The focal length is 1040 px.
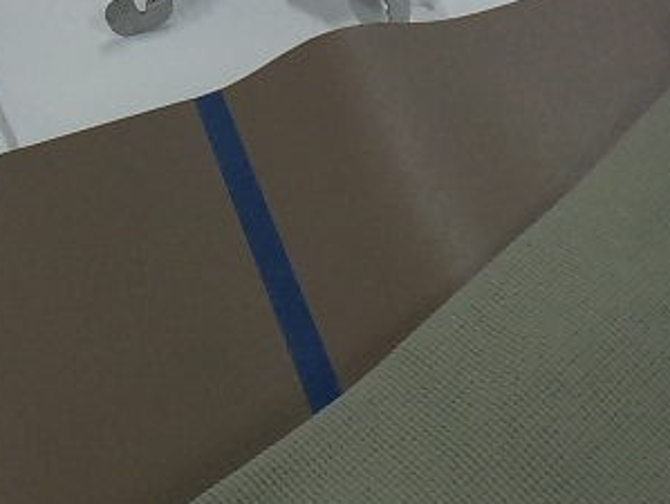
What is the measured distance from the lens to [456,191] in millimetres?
341

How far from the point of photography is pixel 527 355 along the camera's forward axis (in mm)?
304

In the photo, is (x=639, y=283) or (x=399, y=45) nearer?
(x=639, y=283)

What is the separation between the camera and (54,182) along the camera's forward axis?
35.4 cm

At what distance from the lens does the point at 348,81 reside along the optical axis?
366 mm

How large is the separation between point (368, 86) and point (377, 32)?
24 millimetres

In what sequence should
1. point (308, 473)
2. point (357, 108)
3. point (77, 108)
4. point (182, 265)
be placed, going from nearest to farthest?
point (308, 473)
point (182, 265)
point (357, 108)
point (77, 108)

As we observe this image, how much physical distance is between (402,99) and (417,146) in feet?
0.068

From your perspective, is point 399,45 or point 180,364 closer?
point 180,364

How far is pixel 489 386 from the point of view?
0.980 ft

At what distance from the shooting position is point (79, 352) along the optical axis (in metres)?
0.315

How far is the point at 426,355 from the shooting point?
1.003ft

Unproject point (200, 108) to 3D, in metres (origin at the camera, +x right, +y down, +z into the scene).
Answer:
(-0.047, -0.050, 0.368)

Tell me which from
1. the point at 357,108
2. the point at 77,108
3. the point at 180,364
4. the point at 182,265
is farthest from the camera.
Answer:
the point at 77,108

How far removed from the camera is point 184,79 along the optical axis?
1.717 ft

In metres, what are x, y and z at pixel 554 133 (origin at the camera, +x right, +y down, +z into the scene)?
(0.074, -0.040, 0.354)

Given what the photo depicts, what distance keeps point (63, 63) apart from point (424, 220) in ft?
0.898

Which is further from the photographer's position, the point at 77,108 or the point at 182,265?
the point at 77,108

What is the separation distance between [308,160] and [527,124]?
2.96 inches

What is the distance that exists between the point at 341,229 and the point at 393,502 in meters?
0.094

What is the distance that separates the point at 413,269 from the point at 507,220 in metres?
0.036

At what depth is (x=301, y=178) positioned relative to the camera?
1.141 feet

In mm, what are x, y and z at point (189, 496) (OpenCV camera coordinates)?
(-41, 68, 287)
